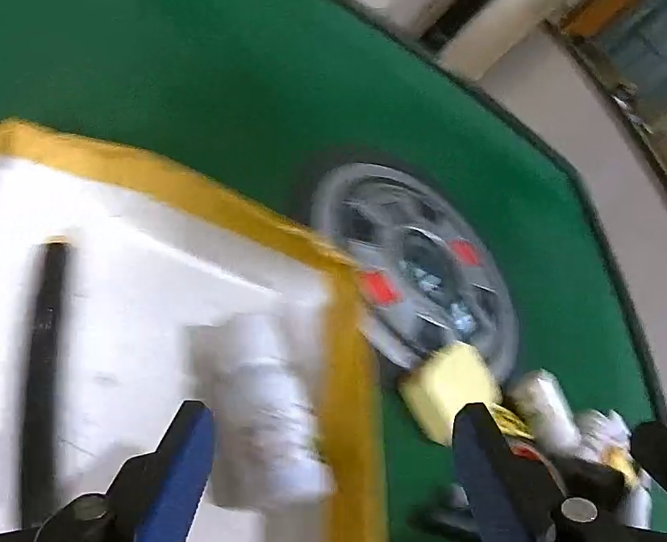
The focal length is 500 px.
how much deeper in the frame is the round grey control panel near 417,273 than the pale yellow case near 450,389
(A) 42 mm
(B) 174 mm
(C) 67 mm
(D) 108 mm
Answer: (C) 67 mm
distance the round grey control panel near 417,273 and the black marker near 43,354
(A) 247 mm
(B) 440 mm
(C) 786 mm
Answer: (A) 247 mm
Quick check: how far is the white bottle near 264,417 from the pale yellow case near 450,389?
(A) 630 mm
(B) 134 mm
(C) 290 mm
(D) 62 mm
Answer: (B) 134 mm
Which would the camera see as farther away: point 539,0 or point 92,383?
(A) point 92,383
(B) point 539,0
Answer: (B) point 539,0
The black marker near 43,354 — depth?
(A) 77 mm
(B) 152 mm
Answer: (B) 152 mm
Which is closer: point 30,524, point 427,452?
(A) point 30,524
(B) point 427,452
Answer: (A) point 30,524
